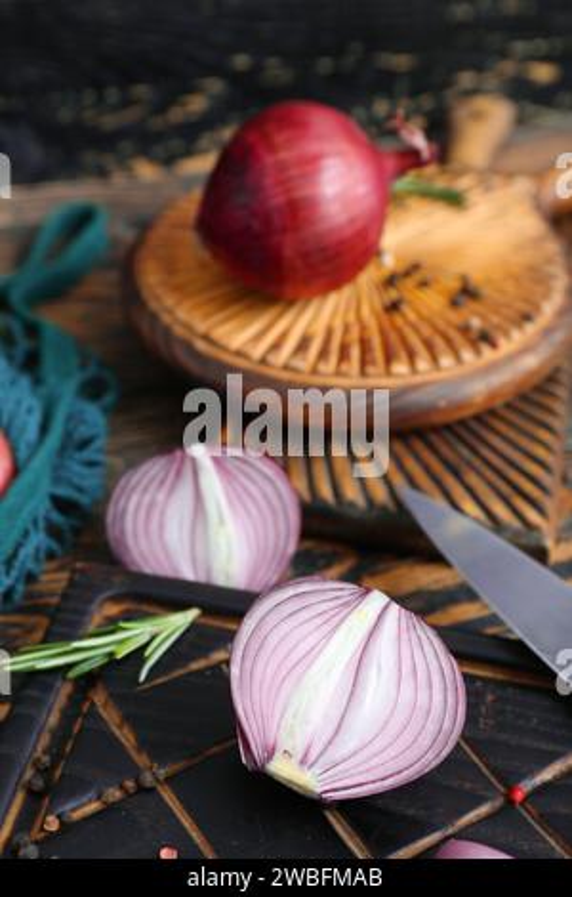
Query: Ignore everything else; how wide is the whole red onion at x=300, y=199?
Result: Somewhere near 6.9 cm.
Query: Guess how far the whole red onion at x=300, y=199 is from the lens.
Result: Maybe 63.4 cm.
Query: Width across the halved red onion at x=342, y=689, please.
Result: 7.1 cm wide.
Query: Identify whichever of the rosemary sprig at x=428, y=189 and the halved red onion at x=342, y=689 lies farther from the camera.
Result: I'd go with the rosemary sprig.
